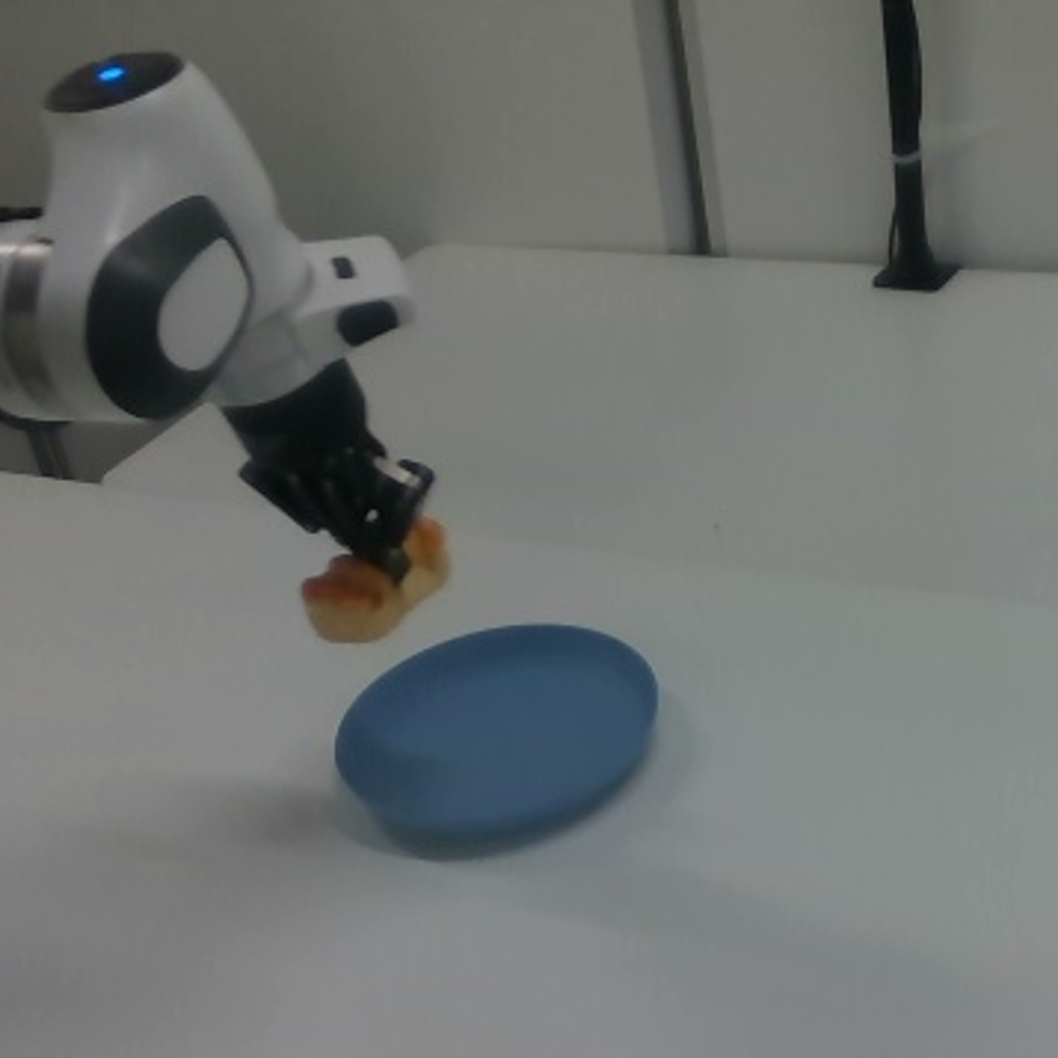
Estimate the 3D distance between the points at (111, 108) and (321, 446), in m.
0.22
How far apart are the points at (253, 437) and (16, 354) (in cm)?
17.5
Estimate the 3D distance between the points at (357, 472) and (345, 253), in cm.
12.5
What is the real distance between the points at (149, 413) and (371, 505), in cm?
22.6
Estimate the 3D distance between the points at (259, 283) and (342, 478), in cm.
15.0
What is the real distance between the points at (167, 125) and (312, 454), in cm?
21.0
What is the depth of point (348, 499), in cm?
105.0
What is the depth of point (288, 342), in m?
0.95
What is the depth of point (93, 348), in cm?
82.0
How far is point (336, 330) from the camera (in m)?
0.96
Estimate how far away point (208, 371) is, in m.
0.87
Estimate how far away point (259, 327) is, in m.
0.93
